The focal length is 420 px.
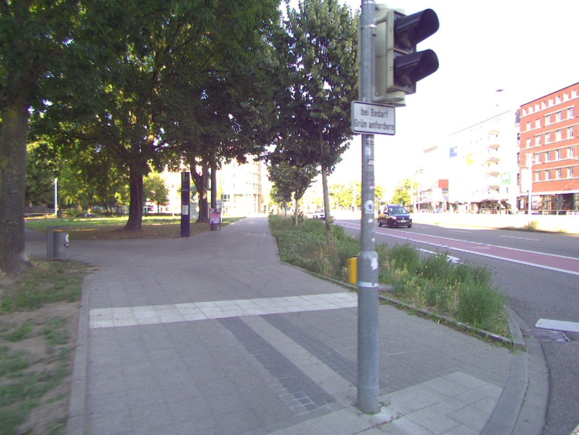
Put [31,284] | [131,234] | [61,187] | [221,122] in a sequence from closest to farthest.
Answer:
[31,284] < [221,122] < [131,234] < [61,187]

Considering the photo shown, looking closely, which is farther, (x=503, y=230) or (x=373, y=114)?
(x=503, y=230)

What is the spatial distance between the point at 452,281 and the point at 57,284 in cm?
713

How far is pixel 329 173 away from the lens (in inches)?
474

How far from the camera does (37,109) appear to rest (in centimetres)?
777

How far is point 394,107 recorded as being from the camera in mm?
3154

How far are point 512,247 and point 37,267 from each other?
15.0 meters

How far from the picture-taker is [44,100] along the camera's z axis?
769cm

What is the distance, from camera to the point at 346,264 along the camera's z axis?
883 centimetres

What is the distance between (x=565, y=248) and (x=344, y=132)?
9.24m

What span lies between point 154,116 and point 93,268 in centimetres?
564

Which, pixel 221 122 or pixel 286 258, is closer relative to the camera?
pixel 286 258

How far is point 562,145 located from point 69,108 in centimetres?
8073

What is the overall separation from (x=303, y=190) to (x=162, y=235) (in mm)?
10518

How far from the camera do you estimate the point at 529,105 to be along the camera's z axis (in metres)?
79.9

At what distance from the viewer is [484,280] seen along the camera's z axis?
9.20 meters

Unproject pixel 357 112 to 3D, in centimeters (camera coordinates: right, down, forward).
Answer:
(49, -73, 304)

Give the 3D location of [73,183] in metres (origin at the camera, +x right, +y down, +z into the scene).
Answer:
(-14.53, -2.18, 27.04)

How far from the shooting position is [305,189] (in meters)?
25.8

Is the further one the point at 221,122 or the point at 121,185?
the point at 121,185

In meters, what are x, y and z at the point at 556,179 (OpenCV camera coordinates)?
(44.77, -6.18, 72.91)

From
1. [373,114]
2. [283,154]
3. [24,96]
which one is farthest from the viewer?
[283,154]

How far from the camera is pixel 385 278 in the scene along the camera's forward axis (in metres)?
8.31
